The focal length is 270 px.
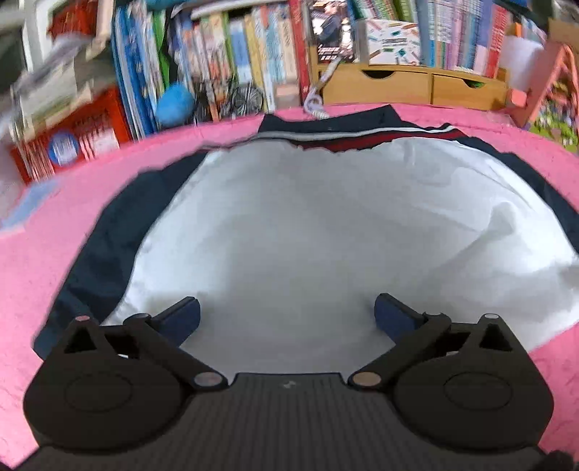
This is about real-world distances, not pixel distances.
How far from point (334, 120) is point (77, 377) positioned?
0.358 meters

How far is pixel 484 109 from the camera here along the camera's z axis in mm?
451

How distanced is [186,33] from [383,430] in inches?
21.85

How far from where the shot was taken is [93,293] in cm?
15.6

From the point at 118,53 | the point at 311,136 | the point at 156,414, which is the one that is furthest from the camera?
the point at 118,53

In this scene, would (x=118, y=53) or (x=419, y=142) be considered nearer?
(x=419, y=142)

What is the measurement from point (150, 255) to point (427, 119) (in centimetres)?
45.3

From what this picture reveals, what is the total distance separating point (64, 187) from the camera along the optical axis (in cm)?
37.6

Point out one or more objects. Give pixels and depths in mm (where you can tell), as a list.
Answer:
- white jacket (325, 231)
- red crate (72, 141): 401 mm
- pink blanket (42, 261)

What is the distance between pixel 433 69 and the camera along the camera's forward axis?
0.414m

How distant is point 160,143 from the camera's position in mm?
421

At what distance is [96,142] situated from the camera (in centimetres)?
41.5

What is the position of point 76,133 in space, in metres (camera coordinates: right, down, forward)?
(-0.427, -0.208, 0.393)

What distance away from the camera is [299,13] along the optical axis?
353 millimetres

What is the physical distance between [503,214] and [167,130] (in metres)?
0.509

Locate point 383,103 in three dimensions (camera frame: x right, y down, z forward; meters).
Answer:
(0.178, -0.250, 0.447)

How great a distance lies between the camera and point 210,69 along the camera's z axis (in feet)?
1.391

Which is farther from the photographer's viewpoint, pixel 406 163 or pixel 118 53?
pixel 118 53
